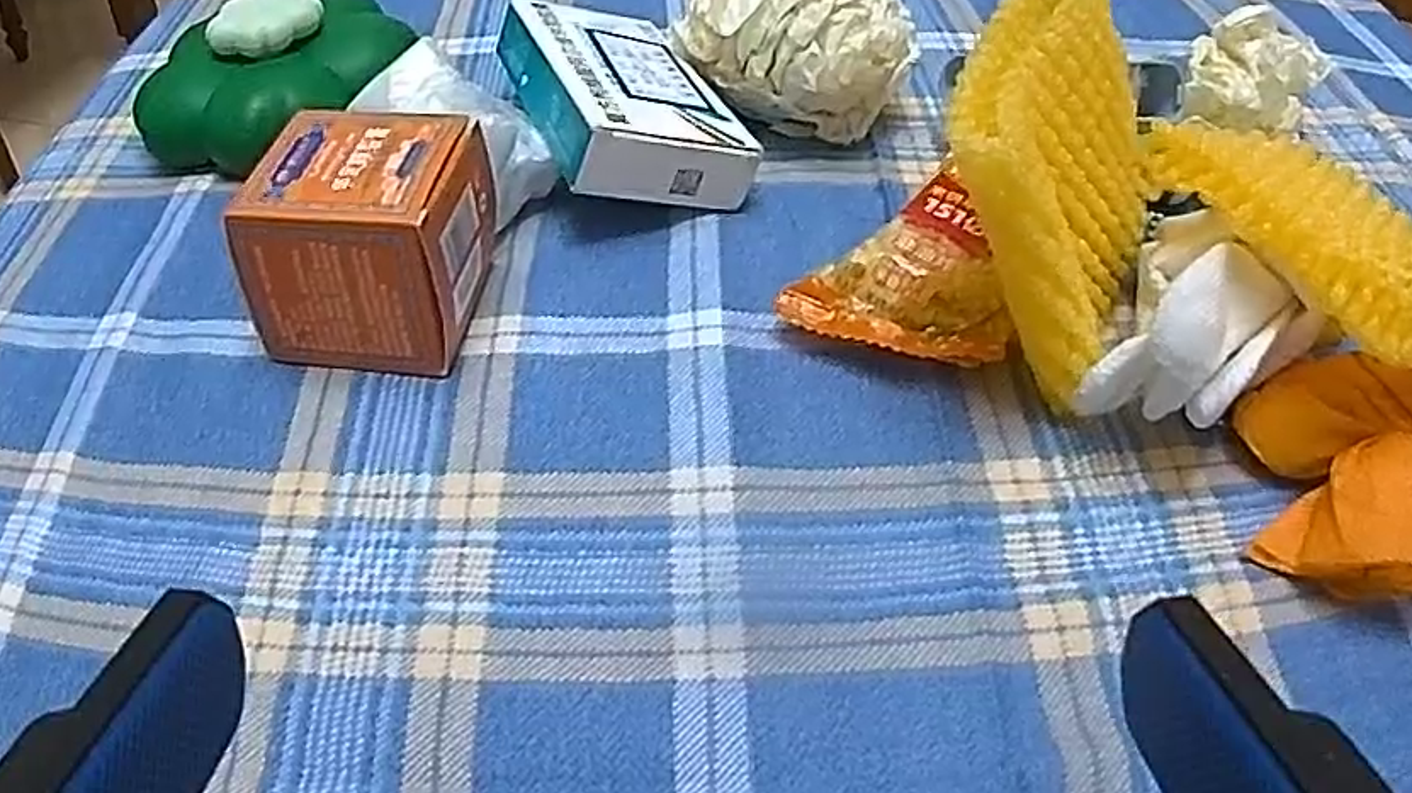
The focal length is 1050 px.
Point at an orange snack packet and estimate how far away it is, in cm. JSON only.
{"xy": [908, 279], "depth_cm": 23.3}
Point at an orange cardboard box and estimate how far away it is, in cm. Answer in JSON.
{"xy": [364, 238], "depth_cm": 20.9}
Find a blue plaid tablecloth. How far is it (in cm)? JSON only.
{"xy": [634, 703], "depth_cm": 17.3}
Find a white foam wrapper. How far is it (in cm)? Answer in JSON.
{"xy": [1193, 331], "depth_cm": 18.9}
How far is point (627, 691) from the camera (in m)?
0.175
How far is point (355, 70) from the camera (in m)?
0.302
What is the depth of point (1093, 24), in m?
0.215
